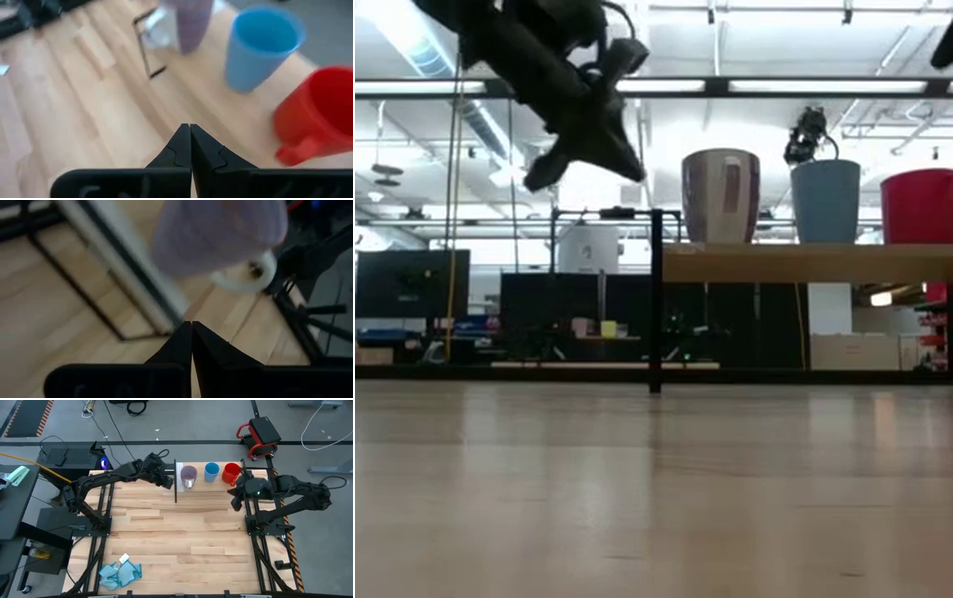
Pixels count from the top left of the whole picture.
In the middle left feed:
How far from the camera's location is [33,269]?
0.819 feet

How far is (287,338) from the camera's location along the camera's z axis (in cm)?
57.3

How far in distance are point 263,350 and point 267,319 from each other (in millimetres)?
100

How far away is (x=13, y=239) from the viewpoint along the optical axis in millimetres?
246

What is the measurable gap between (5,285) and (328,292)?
344.0 cm

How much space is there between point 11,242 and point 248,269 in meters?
0.53

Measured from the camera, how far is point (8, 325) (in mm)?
222

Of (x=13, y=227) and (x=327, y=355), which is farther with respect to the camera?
(x=327, y=355)

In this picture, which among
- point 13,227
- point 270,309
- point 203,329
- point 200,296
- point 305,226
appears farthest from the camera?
point 305,226

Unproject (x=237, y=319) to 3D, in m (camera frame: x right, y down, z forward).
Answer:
(0.152, 0.050, 0.459)

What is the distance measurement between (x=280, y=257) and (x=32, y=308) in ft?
1.87

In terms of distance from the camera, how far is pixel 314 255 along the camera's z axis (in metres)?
0.43

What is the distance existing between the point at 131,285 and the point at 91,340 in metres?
0.15

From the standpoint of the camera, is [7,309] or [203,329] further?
[7,309]

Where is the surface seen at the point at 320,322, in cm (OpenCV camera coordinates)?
(43.8, 6.9, 54.2)

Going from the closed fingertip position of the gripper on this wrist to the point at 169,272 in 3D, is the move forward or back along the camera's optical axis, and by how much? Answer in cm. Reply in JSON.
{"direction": "forward", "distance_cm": 7.3}

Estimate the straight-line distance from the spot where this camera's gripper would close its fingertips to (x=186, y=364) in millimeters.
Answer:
51

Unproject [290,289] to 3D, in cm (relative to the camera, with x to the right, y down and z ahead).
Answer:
(37.2, -3.7, 58.4)

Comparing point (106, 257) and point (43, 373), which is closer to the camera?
point (106, 257)

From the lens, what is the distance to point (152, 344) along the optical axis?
0.32 m

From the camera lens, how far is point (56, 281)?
26.1 cm

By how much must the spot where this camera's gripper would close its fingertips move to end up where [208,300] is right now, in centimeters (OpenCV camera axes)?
(6.3, -2.0, 31.0)

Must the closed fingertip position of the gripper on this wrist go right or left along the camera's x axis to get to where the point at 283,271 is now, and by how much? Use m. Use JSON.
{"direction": "right", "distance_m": 0.290}

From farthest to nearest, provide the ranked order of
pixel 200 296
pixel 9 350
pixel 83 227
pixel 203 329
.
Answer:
pixel 200 296 > pixel 9 350 > pixel 83 227 > pixel 203 329

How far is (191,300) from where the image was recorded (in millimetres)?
389

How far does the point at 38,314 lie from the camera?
0.24 metres

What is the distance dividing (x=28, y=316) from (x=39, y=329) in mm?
21
